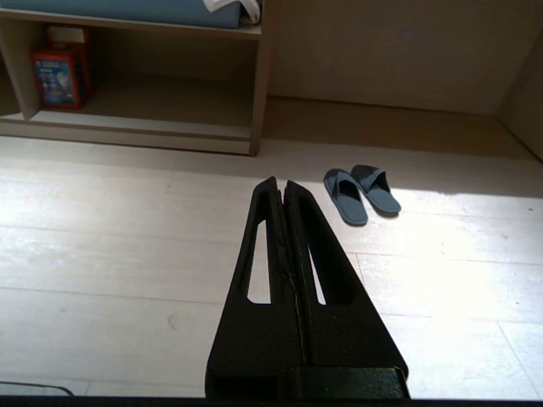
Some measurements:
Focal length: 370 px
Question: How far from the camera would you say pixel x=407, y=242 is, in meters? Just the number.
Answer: 1.100

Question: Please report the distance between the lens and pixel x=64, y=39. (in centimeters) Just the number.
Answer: 129.5

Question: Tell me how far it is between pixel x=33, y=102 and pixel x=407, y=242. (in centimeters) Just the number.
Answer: 134.2

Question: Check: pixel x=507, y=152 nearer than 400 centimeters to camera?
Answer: yep

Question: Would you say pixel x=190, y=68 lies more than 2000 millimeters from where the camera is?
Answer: nope

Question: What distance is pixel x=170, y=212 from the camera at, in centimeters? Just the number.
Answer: 107.6

